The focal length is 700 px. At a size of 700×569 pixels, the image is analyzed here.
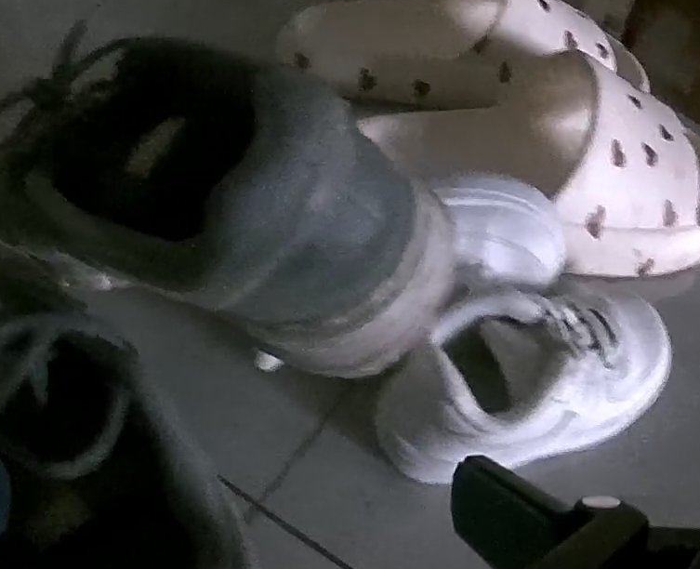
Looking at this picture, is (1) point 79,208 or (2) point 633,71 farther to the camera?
(2) point 633,71

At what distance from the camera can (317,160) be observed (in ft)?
0.615

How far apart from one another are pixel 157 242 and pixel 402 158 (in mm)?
184

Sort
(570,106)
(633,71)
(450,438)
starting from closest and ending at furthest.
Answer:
1. (450,438)
2. (570,106)
3. (633,71)

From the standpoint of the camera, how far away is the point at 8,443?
0.185 m

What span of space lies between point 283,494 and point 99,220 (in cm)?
13.3

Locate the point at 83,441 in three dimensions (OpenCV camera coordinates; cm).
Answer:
(-7.7, 4.6, 18.9)

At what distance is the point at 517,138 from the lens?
34.3 centimetres

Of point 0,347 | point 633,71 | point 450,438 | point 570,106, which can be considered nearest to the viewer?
point 0,347

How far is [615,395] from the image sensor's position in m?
0.276

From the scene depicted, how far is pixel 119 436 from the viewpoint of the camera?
193 millimetres

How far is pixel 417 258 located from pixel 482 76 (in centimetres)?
22.5

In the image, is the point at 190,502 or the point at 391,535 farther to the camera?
the point at 391,535

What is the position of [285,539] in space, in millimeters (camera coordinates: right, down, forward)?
(-23, 100, 259)

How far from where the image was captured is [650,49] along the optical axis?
0.500 m

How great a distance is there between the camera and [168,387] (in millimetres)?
294

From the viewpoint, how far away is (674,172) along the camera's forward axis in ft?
1.094

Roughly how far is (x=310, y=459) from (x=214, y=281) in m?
0.118

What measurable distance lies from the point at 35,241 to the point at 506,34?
0.285 meters

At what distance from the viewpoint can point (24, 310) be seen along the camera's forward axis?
0.189 metres

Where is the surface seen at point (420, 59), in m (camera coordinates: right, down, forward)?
(0.045, -0.134, 0.401)

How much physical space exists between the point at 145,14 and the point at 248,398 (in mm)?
328

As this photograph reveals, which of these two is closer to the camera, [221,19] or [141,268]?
[141,268]
